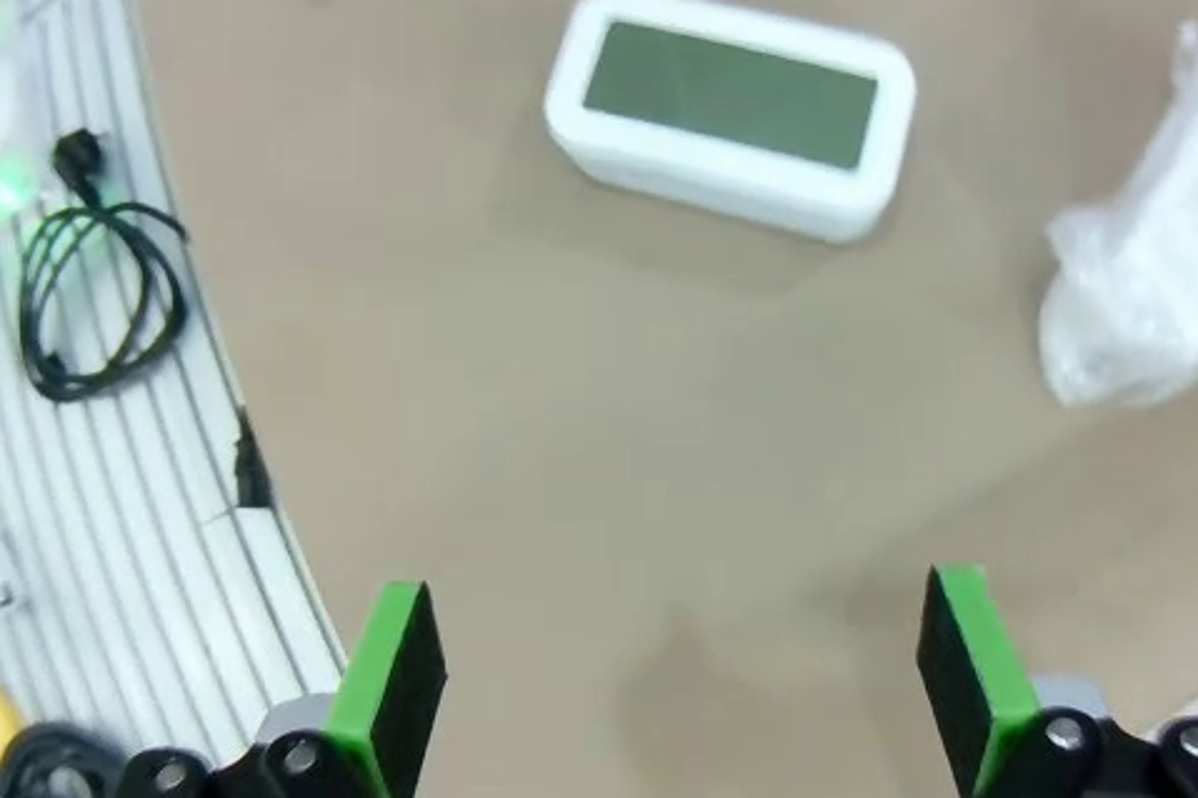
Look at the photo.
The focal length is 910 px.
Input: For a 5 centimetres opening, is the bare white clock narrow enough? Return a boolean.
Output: False
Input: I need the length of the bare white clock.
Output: 13.8 centimetres
